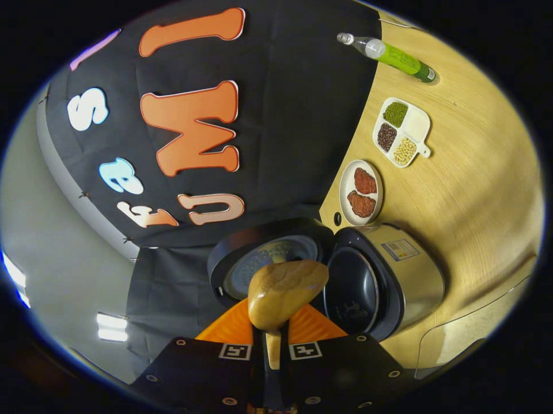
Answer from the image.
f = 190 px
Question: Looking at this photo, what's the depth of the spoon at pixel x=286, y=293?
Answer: Around 0.082 meters.

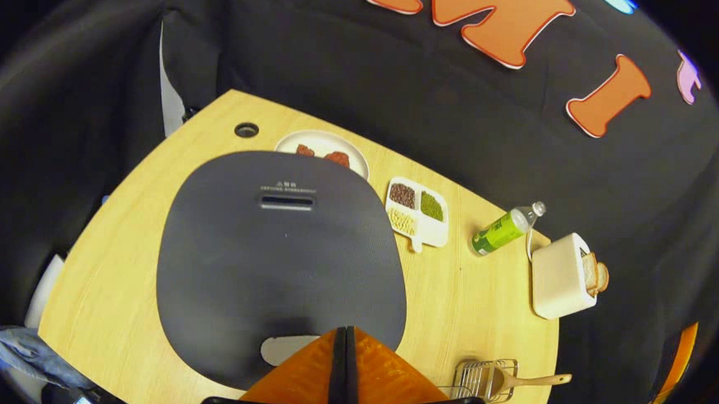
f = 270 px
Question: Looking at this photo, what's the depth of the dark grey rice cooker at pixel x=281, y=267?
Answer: Around 0.197 meters.

